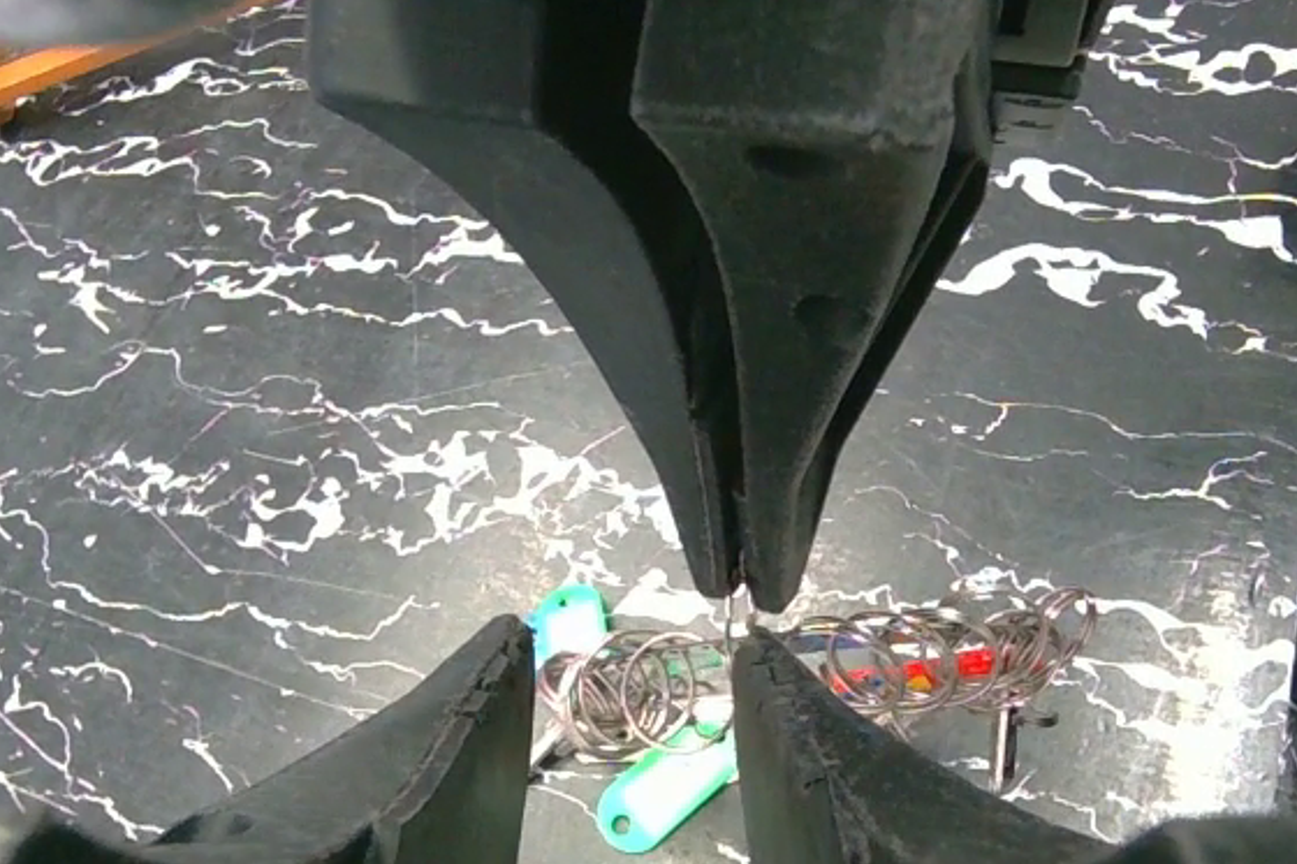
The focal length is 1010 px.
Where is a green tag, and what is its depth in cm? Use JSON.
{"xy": [672, 779], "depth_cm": 29.8}
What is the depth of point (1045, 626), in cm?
28.8
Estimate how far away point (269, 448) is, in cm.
39.1
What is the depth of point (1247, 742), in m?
0.271
